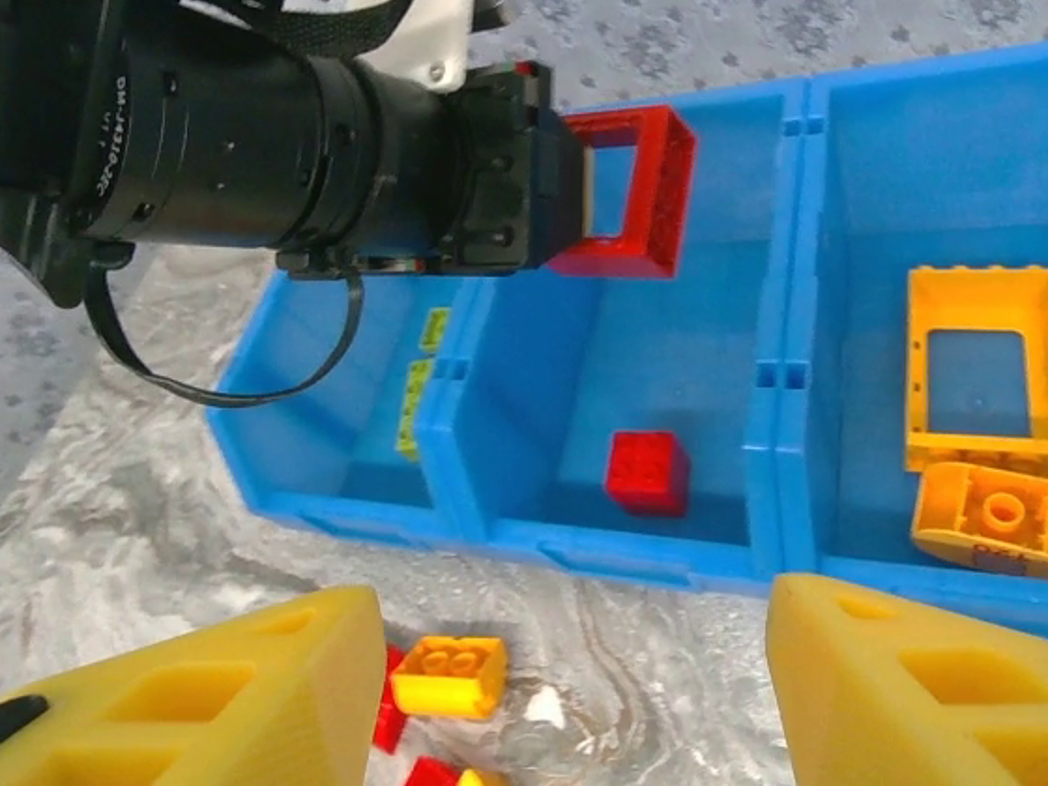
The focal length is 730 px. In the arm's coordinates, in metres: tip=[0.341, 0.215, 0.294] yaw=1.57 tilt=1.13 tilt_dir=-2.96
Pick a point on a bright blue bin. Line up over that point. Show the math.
Bright blue bin: pixel (1009, 158)
Spot straight below the gripper: below the image
Error right in the image: about 0.153 m
Error up in the image: about 0.257 m
Image right, in the arm's axes = (cos(yaw), sin(yaw)) = (cos(1.57), sin(1.57)) = (0.001, 1.000)
Image up, in the arm's axes = (-sin(yaw), cos(yaw)) = (-1.000, 0.001)
Move = error right * image right + error up * image up = 0.153 * (0.001, 1.000) + 0.257 * (-1.000, 0.001) = (-0.257, 0.153) m
New position = tip + move = (0.341, 0.215) + (-0.257, 0.153) = (0.084, 0.368) m
Distance to move = sqrt((-0.257)^2 + 0.153^2) = 0.299 m
Lined up before the move (within 0.02 m)? 0.299 >= 0.02, so no
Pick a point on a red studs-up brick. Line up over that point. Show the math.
Red studs-up brick: pixel (648, 463)
Spot straight below the gripper: below the image
Error right in the image: about -0.049 m
Error up in the image: about 0.142 m
Image right, in the arm's axes = (cos(yaw), sin(yaw)) = (cos(1.57), sin(1.57)) = (0.001, 1.000)
Image up, in the arm's axes = (-sin(yaw), cos(yaw)) = (-1.000, 0.001)
Move = error right * image right + error up * image up = -0.049 * (0.001, 1.000) + 0.142 * (-1.000, 0.001) = (-0.142, -0.049) m
New position = tip + move = (0.341, 0.215) + (-0.142, -0.049) = (0.199, 0.166) m
Distance to move = sqrt((-0.142)^2 + (-0.049)^2) = 0.150 m
Lined up before the move (within 0.02 m)? 0.150 >= 0.02, so no
